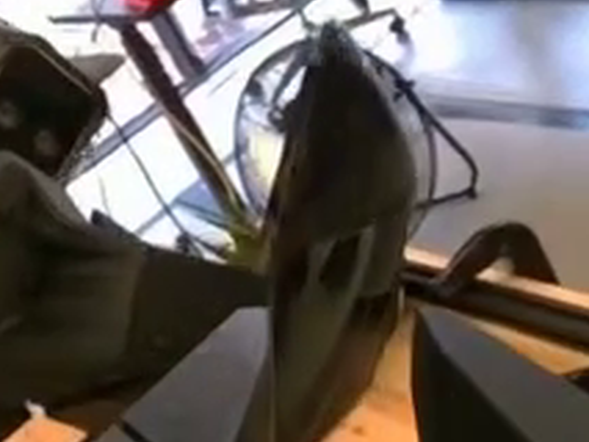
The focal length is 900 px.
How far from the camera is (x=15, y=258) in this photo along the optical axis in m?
0.22

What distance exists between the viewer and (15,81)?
0.862 feet

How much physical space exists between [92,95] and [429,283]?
39.4 centimetres

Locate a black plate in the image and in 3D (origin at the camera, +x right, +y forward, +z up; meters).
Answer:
[341, 255], at (0.007, 0.140, -0.005)

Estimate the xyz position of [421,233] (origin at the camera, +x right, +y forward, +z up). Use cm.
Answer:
(32.8, 233.5, -3.0)

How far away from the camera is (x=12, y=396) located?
0.691ft

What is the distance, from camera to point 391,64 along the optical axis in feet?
10.91

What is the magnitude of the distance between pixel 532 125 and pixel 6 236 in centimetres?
246.5

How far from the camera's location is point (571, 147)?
7.791 ft

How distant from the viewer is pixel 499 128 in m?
2.62

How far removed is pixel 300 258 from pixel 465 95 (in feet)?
9.32

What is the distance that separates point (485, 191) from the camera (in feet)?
7.85

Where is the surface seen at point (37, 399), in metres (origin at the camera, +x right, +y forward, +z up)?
(-0.061, 0.213, -0.042)

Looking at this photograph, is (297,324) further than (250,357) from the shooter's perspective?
Yes

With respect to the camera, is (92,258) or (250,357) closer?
(250,357)

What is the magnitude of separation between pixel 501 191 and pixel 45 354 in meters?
2.23

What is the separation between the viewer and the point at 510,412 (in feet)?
0.25
